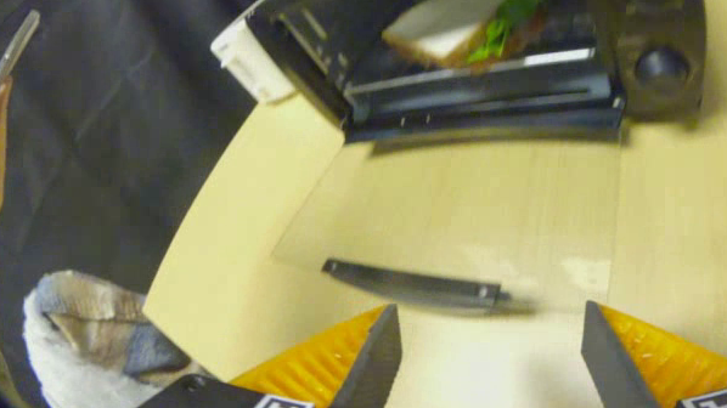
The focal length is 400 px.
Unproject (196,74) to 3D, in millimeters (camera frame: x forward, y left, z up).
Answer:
(800, 398, 301)

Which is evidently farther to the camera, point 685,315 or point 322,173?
point 322,173

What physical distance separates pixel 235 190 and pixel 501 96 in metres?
0.40

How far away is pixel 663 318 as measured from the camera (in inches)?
6.65

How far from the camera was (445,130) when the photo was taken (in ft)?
1.06

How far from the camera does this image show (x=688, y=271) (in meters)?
0.17

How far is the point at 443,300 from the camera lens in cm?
23.5

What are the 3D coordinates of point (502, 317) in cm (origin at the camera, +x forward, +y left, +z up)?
(23.3, -8.2, -8.5)

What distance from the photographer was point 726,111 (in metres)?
0.20

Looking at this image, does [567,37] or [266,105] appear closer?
[567,37]

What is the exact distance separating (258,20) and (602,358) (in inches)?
13.90

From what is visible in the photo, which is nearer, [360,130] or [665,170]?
[665,170]

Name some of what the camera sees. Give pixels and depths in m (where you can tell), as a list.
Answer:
- glass door [441,224]
- table [709,187]: 0.186 m
- toaster oven [490,17]: 0.247 m

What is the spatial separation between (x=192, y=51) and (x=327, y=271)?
755 mm

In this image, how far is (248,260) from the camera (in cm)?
43.2

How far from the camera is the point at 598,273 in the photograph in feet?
0.69

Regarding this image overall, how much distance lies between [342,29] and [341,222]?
212 mm

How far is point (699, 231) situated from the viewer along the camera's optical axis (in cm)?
17.8
